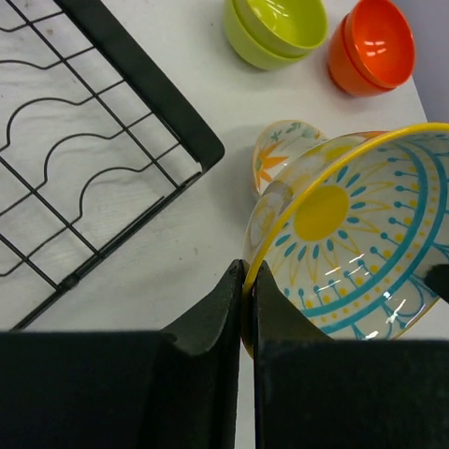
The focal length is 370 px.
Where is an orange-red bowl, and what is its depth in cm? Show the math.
Location: (345, 75)
Endpoints: (333, 37), (369, 95)
Size in pixels = √((369 - 333)² + (95 - 37)²) = 68 px
Actual size ≈ 8.7 cm
Distance from the camera = focal length · actual size / size in pixels = 370 · 8.7 / 68 = 47.3 cm
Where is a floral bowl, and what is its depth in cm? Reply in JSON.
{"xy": [349, 228], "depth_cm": 18.9}
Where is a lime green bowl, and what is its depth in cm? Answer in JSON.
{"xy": [289, 27], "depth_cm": 42.1}
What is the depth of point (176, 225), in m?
0.342
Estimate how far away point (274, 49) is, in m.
0.367
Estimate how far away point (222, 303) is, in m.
0.100
